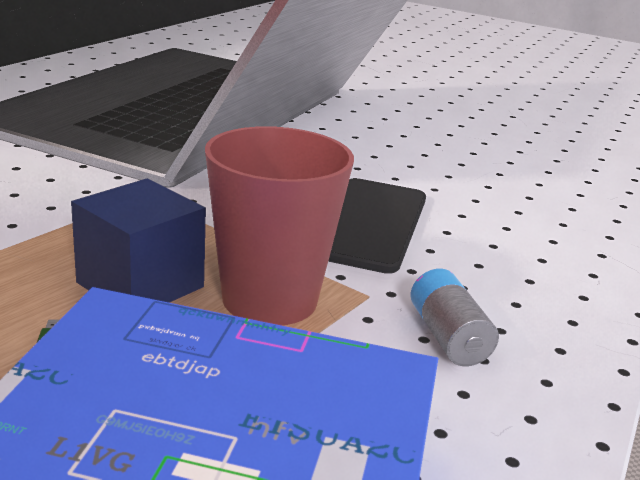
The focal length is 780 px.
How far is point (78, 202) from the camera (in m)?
0.479
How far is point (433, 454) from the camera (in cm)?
39.4
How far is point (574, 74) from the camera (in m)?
1.131
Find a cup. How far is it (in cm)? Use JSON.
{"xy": [275, 217], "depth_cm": 43.6}
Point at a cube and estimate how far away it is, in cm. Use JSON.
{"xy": [139, 241], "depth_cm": 45.5}
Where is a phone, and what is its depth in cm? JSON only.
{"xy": [376, 225], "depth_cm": 60.6}
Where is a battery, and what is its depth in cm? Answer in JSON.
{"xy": [454, 317], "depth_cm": 45.6}
